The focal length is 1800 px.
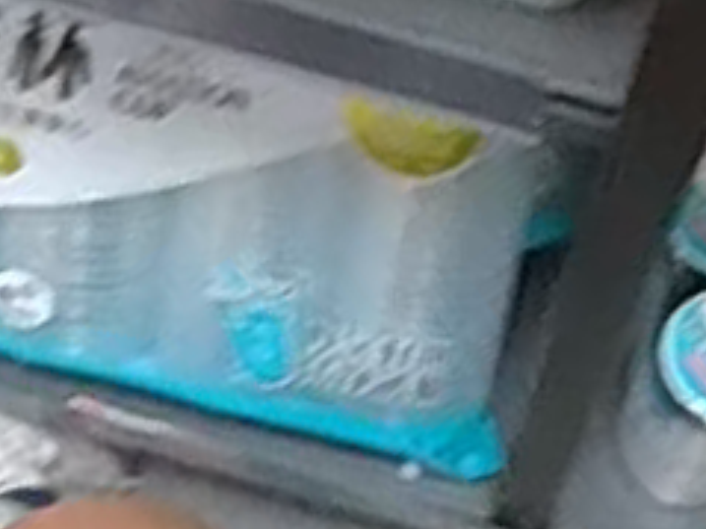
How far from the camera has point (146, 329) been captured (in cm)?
68.7

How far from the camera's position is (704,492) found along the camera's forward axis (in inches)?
27.50

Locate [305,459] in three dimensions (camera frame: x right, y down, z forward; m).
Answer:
(-0.019, 0.078, 0.723)

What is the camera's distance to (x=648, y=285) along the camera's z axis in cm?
64.0

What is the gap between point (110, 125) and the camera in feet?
2.062

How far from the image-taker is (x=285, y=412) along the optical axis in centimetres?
68.8

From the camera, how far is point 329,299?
0.659m

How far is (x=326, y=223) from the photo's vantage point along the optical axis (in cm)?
64.9

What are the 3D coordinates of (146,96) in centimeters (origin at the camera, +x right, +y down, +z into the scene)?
(-7.1, -5.8, 62.0)

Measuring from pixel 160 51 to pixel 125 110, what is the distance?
2.6cm

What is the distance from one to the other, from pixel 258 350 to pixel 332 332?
0.028 metres

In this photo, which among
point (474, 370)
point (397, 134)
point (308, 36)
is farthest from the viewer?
point (474, 370)

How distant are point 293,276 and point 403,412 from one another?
6.6 cm

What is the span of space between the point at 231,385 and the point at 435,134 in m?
0.147

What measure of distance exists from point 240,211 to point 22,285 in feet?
0.284

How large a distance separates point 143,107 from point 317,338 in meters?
0.107

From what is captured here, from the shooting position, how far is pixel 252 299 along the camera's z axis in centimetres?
66.0

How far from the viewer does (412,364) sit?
66.1cm

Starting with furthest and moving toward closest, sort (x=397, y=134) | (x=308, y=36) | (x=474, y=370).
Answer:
(x=474, y=370), (x=397, y=134), (x=308, y=36)

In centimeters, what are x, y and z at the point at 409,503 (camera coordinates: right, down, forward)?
(2.3, 9.7, 73.1)

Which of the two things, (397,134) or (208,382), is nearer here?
(397,134)

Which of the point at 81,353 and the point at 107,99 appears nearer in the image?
the point at 107,99
